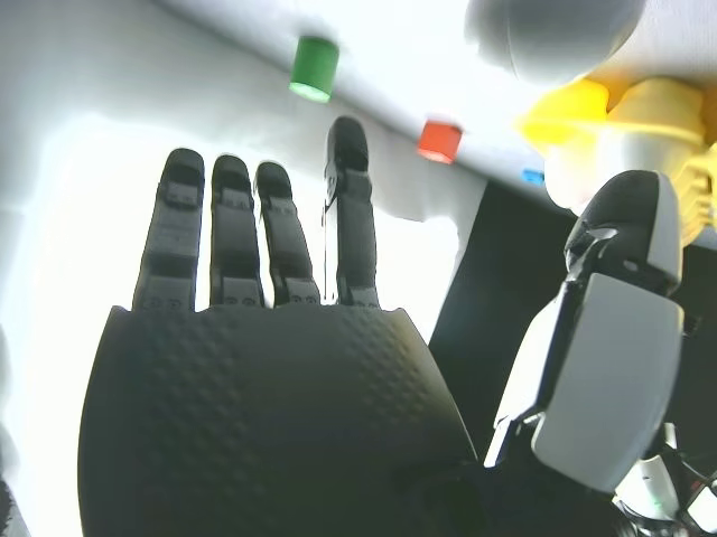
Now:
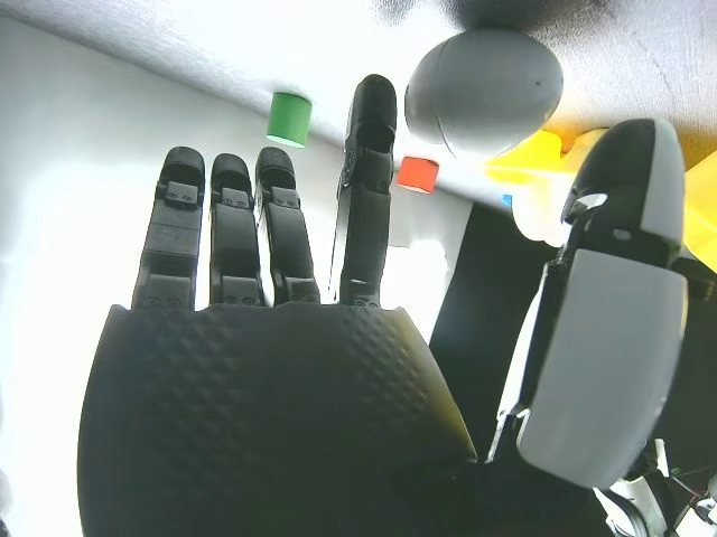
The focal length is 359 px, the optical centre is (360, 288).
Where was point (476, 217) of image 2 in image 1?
[490, 196]
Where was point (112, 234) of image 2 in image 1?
[122, 185]
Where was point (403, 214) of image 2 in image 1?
[419, 187]
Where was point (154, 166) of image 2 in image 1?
[167, 115]
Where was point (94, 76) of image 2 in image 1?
[108, 12]
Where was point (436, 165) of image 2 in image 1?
[459, 132]
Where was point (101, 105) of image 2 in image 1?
[114, 45]
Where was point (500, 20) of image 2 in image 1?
out of view
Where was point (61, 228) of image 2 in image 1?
[68, 176]
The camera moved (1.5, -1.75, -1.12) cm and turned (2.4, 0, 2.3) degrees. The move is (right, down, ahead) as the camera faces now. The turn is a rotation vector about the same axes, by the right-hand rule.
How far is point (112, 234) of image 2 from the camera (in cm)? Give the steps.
Same point in image 1: (122, 185)
Lens distortion: too large to triangulate
Depth by eye ≈ 29.6 cm
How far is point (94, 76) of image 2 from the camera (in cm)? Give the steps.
Same point in image 1: (108, 12)
Lens distortion: too large to triangulate
Depth by eye ≈ 25.3 cm
